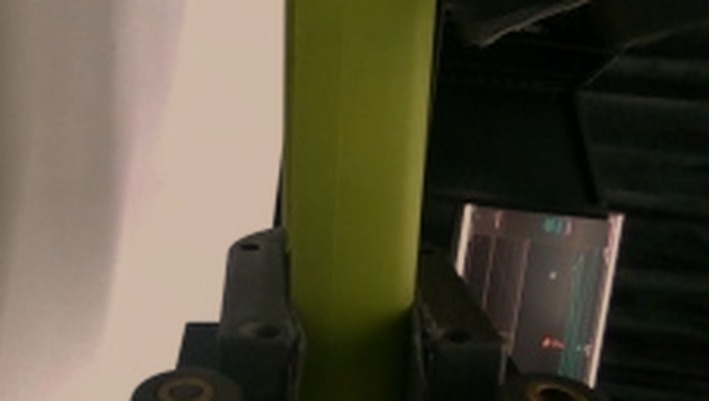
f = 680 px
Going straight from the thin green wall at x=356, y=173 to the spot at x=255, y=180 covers 28 cm.
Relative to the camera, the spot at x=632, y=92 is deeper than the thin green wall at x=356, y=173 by 228 cm.
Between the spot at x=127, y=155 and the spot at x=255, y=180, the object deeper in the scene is the spot at x=255, y=180.
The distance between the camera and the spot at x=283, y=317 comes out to 8 cm.
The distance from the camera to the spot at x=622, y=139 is 237 cm.
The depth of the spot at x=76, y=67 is 16 cm.
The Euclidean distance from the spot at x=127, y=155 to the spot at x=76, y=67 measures 4 cm.
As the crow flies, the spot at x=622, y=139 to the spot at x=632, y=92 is 15 cm.
